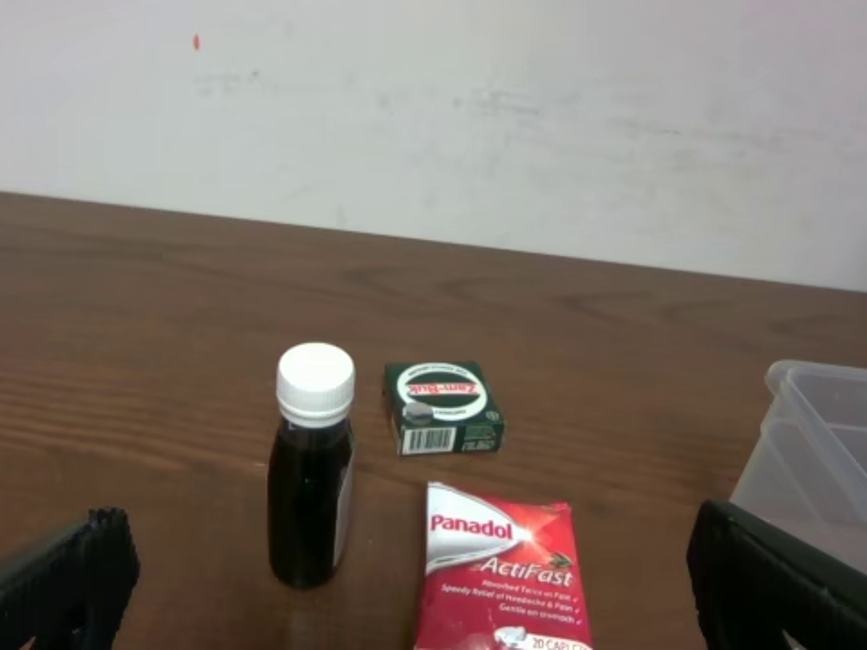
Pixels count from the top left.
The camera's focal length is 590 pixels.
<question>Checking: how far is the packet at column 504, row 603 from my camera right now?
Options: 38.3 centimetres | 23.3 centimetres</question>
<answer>23.3 centimetres</answer>
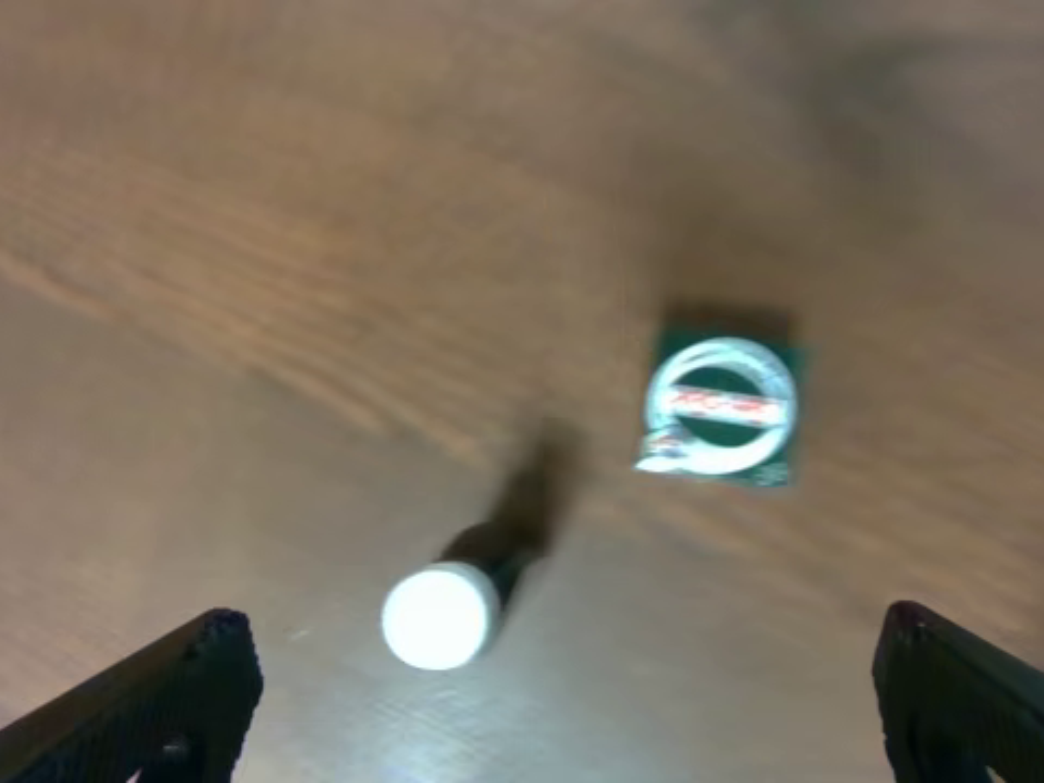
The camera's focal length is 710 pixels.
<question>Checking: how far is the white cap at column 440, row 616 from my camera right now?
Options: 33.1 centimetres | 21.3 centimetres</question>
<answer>21.3 centimetres</answer>
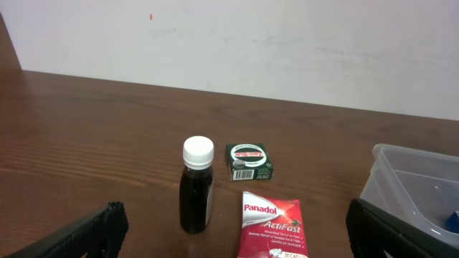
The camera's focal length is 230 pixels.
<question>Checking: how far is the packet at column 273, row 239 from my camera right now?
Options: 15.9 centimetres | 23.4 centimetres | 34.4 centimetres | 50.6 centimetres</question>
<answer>23.4 centimetres</answer>
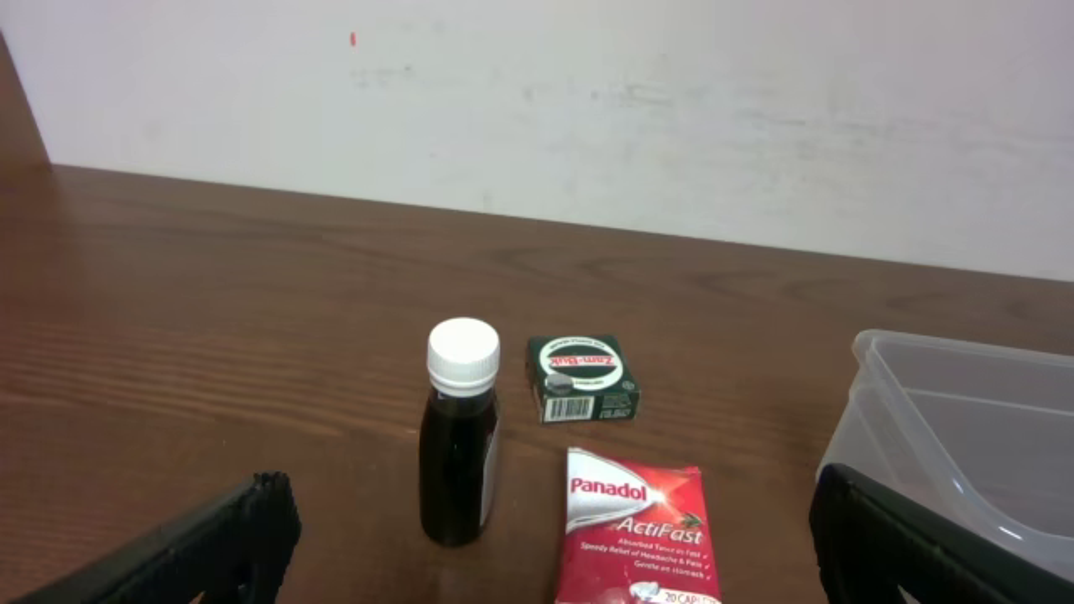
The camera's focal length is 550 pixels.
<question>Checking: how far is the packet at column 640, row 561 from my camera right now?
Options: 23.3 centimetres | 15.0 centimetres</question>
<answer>23.3 centimetres</answer>
